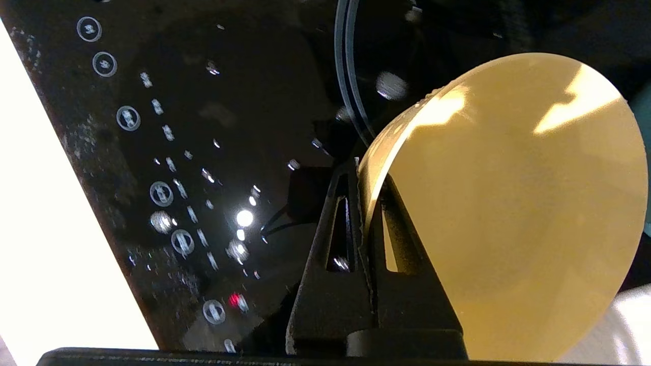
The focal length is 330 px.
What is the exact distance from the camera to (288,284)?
0.204 m

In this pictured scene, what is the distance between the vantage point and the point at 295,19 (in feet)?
0.584

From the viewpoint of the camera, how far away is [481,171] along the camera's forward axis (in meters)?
0.170

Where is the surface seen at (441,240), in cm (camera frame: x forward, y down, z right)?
(17.4, 2.9, 6.1)

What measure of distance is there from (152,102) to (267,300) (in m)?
0.134

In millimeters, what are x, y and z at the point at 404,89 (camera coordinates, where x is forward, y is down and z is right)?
(183, -53, 43)

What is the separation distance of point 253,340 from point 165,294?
0.062m

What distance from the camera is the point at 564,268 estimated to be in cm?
15.9

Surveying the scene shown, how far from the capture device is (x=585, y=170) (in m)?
0.152

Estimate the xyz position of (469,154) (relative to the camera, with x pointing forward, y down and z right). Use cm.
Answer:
(16.7, -1.6, 7.2)

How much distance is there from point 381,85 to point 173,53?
4.56 inches

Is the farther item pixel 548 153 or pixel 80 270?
pixel 80 270

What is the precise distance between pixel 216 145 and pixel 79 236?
103mm

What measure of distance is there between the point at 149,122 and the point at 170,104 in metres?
0.016

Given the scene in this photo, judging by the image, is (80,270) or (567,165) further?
(80,270)

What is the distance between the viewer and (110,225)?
0.194 metres

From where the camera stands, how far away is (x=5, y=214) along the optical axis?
0.653 feet

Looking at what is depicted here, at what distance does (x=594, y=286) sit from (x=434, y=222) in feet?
0.245

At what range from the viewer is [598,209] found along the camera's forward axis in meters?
0.152

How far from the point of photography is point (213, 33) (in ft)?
0.590
